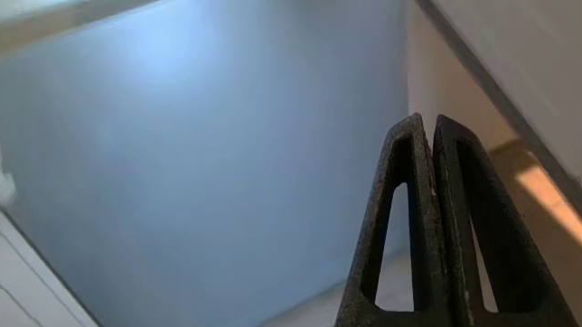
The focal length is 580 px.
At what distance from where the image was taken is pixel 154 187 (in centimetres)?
90.8

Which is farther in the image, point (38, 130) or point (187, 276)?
point (187, 276)

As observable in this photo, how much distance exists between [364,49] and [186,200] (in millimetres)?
363

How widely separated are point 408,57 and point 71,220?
56.4cm

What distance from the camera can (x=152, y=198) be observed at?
91.7 centimetres

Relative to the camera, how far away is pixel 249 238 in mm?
1075

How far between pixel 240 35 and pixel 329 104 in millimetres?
210

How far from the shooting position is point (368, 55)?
916 millimetres

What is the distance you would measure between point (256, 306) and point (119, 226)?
39.8cm

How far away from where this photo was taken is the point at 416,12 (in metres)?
0.900

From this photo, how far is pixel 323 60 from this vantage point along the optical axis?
88.3 cm

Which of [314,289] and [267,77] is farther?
[314,289]

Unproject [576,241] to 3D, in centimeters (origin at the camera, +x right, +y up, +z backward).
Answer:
(65.5, -18.0, -128.7)

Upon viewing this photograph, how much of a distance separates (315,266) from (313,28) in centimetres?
55.6

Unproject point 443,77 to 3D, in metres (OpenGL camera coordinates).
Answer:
(0.275, 0.158, -1.039)

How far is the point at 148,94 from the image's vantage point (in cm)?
80.1

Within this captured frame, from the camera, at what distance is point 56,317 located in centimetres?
113.2

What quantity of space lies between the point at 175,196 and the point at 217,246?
0.506 ft

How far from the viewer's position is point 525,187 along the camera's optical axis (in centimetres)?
141.5

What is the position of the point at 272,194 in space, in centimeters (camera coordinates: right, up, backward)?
(-2.9, -5.1, -102.9)
